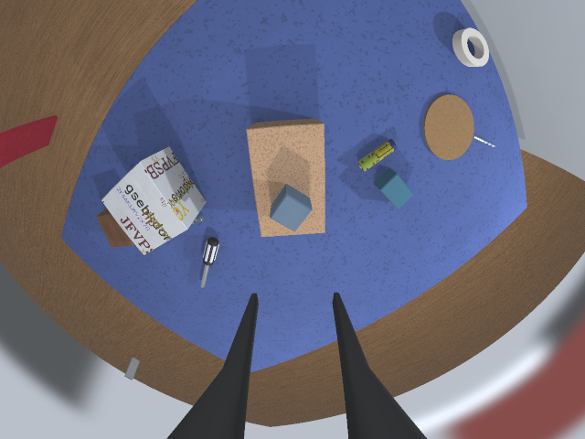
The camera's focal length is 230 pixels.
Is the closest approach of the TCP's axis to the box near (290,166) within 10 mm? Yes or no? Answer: No.
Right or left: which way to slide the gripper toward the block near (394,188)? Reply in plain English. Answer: Right, no doubt.
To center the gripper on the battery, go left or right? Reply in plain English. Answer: It's right for the battery.
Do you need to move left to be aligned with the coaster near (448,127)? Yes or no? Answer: No.
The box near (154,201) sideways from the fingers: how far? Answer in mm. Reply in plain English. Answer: It comes to 142 mm left.
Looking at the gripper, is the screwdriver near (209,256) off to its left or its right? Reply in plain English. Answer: That's left.
